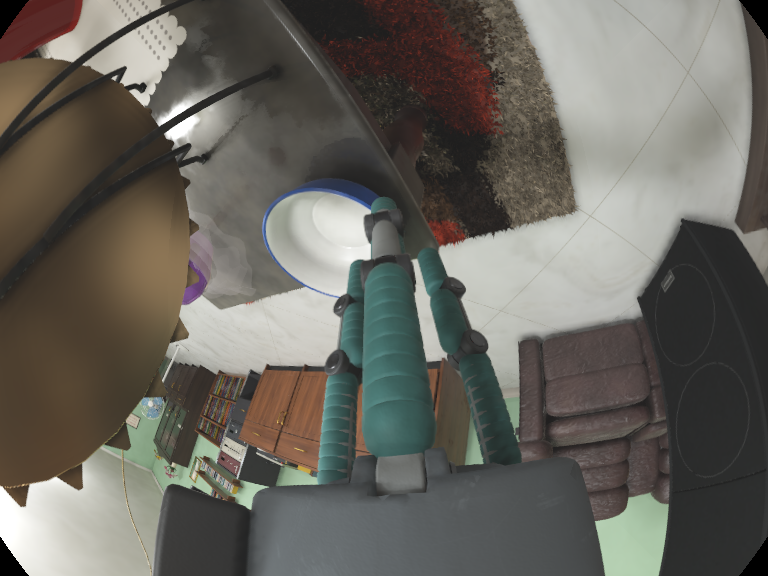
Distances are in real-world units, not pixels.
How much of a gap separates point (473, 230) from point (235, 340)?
86.21 inches

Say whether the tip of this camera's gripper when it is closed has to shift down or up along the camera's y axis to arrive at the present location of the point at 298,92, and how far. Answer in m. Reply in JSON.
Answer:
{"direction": "up", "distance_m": 0.144}

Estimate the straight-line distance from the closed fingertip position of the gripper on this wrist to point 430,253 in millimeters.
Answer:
26

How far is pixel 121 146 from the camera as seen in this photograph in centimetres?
11.8

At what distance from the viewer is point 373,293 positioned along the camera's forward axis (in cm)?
7.9

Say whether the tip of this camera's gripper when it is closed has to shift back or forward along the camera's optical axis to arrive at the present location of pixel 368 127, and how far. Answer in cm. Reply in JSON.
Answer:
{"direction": "forward", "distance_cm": 3.4}

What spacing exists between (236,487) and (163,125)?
11.817 feet

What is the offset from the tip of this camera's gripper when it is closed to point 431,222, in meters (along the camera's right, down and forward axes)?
(0.139, -0.179, 0.639)

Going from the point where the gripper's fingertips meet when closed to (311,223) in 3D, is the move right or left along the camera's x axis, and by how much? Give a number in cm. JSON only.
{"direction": "left", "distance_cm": 8.5}

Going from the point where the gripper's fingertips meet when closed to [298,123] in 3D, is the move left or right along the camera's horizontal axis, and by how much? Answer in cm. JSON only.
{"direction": "left", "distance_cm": 8.2}

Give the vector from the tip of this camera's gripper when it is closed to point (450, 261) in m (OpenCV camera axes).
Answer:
(0.227, -0.072, 0.765)

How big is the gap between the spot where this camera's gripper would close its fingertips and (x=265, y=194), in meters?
0.194

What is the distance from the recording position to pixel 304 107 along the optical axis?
0.194m

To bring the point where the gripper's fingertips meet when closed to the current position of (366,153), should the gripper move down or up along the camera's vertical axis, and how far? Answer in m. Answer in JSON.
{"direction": "up", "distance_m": 0.098}

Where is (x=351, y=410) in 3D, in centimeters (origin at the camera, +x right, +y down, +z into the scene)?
(-1.5, 5.5, 11.5)

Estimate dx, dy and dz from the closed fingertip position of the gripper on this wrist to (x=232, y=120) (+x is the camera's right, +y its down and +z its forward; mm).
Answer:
(-155, -144, 33)

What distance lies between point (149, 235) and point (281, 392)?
7.336 feet

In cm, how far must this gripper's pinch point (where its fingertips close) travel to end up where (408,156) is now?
24.0

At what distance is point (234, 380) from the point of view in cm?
317.8

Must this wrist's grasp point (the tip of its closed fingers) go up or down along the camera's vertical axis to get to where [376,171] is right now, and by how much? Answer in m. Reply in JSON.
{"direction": "up", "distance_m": 0.086}
